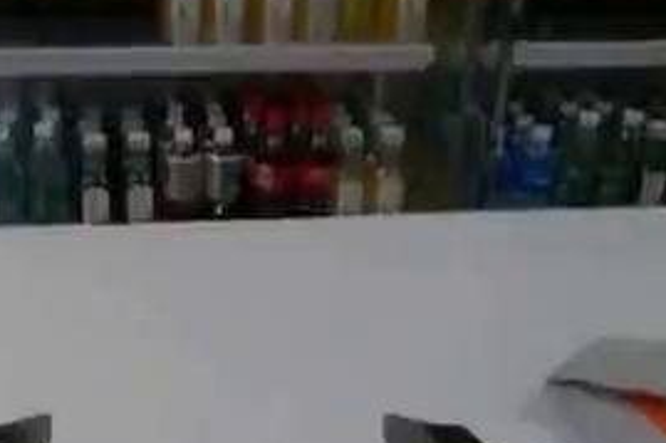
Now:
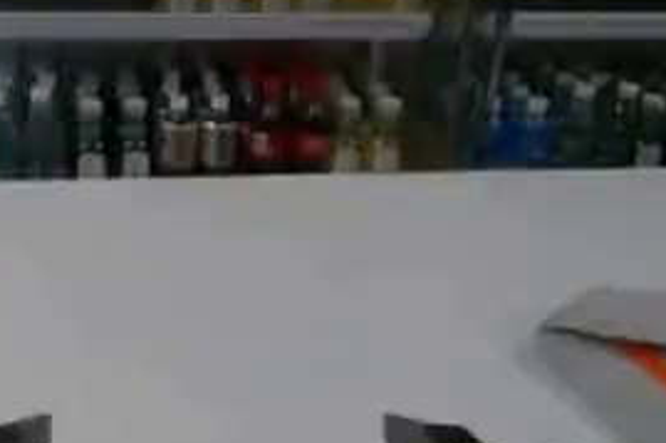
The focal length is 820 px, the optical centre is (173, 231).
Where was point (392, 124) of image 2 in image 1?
[395, 154]
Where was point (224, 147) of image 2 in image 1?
[227, 179]
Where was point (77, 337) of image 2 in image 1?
[80, 393]
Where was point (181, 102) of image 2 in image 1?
[186, 135]
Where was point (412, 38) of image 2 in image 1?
[414, 69]
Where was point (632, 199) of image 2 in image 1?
[639, 241]
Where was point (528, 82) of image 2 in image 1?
[532, 111]
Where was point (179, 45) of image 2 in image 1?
[182, 79]
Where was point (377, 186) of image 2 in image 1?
[381, 229]
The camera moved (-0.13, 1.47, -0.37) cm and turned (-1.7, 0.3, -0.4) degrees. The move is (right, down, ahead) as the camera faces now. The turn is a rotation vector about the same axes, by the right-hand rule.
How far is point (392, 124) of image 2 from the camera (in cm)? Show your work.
In image 1: (395, 154)
Lens distortion: small
Corrected for the turn = (395, 154) rotated by (1.7, -0.3, 0.4) degrees = (392, 131)
Shift in y = 131 - 124 = 7 px, too small to triangulate
Depth by eye ~ 138.3 cm
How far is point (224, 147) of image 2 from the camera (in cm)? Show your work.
In image 1: (227, 179)
Lens distortion: small
Corrected for the turn = (227, 179) rotated by (1.7, -0.3, 0.4) degrees = (223, 155)
Shift in y = 155 - 147 = 8 px, too small to triangulate
Depth by eye ~ 136.7 cm
